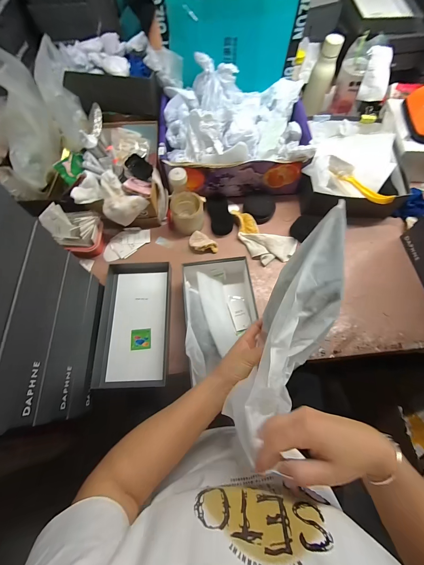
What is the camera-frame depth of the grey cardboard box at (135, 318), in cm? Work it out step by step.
Opposite edges: (134, 263), (128, 388)
Actual span across the view ≈ 30.6 cm
Span in pixels = √((134 - 128)² + (388 - 263)²) = 125 px
Focal length ≈ 240 px
Depth = focal length · actual span / span in pixels = 240 · 30.6 / 125 = 58.8 cm
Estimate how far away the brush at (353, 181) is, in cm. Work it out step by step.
Opposite edges: (329, 161), (390, 203)
Actual span across the view ≈ 19.3 cm
Span in pixels = √((390 - 329)² + (203 - 161)²) = 74 px
Depth = focal length · actual span / span in pixels = 240 · 19.3 / 74 = 62.6 cm
